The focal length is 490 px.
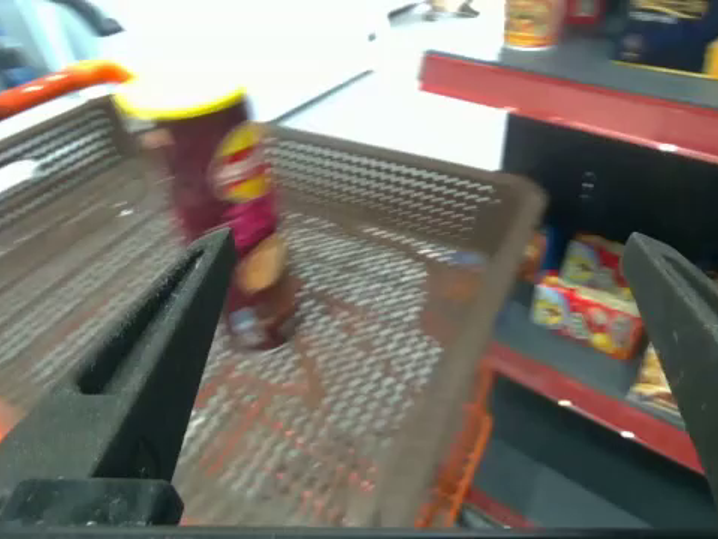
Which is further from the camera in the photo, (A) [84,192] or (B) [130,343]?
(A) [84,192]

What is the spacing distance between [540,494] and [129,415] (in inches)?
37.14

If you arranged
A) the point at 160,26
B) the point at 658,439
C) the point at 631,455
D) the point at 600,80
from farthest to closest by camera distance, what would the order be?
1. the point at 160,26
2. the point at 631,455
3. the point at 658,439
4. the point at 600,80

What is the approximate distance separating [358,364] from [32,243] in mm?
338

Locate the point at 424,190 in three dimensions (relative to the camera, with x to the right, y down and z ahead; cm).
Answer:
(6.0, -7.1, 44.9)

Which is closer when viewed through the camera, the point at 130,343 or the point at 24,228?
the point at 130,343

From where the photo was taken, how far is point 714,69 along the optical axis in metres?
0.433

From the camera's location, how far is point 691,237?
2.064 feet

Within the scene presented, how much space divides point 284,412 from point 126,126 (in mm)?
393

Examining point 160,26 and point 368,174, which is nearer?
point 368,174

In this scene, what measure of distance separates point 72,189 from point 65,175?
0.015m

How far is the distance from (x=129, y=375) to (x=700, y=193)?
71.6 centimetres

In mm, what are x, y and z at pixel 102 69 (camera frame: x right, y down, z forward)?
(-282, -221, 573)

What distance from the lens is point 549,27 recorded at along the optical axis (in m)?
0.494

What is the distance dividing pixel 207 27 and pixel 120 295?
1349 millimetres

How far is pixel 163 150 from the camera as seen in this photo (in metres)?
0.264

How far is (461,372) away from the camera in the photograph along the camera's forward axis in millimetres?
269

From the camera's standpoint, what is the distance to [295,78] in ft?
6.082

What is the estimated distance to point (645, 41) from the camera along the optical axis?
1.475 ft

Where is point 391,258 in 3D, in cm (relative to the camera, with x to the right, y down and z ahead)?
(3.0, -1.0, 44.2)

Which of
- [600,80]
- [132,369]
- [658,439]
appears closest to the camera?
[132,369]

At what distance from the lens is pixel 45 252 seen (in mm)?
474

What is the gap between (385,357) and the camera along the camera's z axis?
36.8cm
